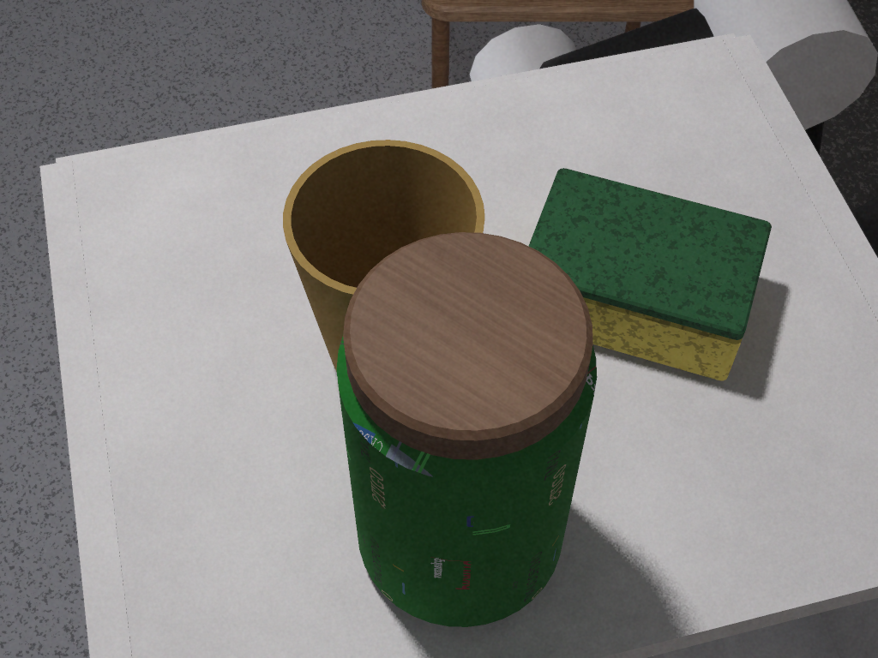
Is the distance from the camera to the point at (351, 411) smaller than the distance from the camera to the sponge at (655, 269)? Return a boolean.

true

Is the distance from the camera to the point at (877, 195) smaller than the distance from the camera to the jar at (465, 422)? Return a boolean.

false

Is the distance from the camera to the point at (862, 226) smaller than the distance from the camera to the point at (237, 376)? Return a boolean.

false

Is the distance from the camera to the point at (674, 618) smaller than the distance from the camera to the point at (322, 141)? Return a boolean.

true

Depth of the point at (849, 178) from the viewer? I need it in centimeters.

about 132.4 centimetres

